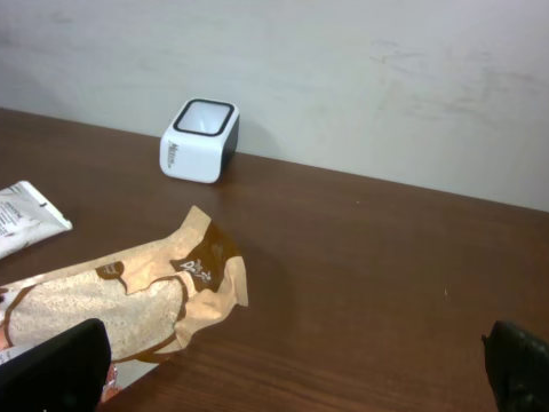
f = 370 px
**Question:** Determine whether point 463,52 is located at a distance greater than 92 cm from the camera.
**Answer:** No

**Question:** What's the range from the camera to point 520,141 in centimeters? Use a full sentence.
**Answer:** Point 520,141 lies at roughly 53.8 cm from the camera.

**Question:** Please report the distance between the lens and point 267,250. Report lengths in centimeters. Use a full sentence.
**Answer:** From the viewpoint of this photo, point 267,250 is 41.6 cm away.

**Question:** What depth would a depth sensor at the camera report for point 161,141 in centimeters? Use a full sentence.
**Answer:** Seen from the camera, point 161,141 lies at a depth of 52.9 cm.

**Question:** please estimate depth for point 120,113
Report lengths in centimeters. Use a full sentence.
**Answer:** The camera's distance to point 120,113 comes out to 68.6 cm.

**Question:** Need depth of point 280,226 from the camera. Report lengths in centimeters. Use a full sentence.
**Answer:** Relative to the camera, point 280,226 sits at a depth of 46.1 cm.

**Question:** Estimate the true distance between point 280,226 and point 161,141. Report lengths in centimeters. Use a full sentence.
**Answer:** Between point 280,226 and point 161,141, the distance is 21.3 cm.

